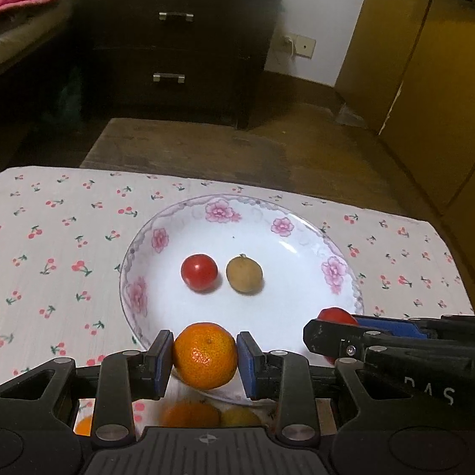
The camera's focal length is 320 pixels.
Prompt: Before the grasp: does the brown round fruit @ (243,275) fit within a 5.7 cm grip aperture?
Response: Yes.

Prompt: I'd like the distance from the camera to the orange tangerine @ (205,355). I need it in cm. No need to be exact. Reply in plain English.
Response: The orange tangerine @ (205,355) sits 14 cm from the camera.

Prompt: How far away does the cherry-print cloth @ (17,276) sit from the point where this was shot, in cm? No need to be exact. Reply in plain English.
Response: In camera coordinates, the cherry-print cloth @ (17,276) has a depth of 24 cm.

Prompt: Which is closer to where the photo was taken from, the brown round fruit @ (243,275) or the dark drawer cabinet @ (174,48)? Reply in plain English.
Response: Between the brown round fruit @ (243,275) and the dark drawer cabinet @ (174,48), the one more in the foreground is the brown round fruit.

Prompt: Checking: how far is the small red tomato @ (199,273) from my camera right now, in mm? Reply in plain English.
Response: From the lens, the small red tomato @ (199,273) is about 237 mm away.

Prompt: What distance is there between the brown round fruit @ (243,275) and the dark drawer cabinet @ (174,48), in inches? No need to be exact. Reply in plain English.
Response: As the crow flies, the brown round fruit @ (243,275) to the dark drawer cabinet @ (174,48) is 32 in.

